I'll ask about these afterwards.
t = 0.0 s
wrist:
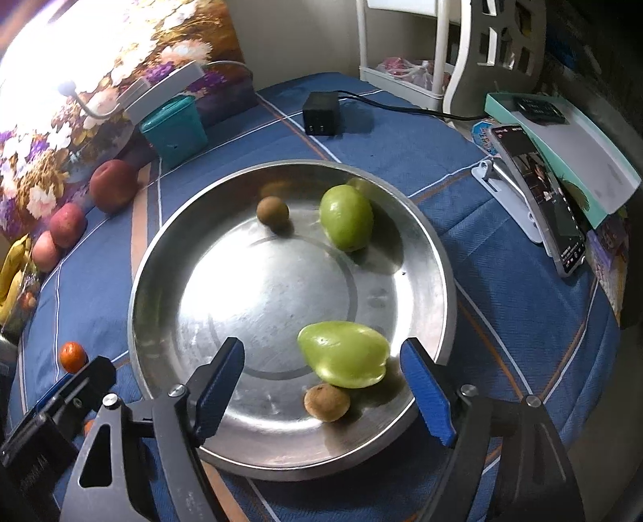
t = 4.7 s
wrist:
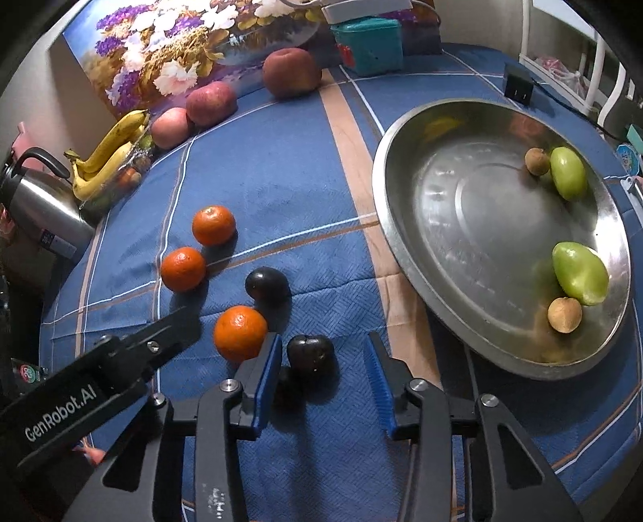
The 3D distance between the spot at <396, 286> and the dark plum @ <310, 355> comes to 68 millimetres.
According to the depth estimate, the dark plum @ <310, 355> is 131 millimetres from the camera.
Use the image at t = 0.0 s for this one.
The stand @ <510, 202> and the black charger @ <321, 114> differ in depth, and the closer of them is the stand.
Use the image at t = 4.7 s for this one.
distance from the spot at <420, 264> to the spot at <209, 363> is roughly 161 millimetres
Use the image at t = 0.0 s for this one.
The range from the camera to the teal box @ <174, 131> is 243 millimetres.
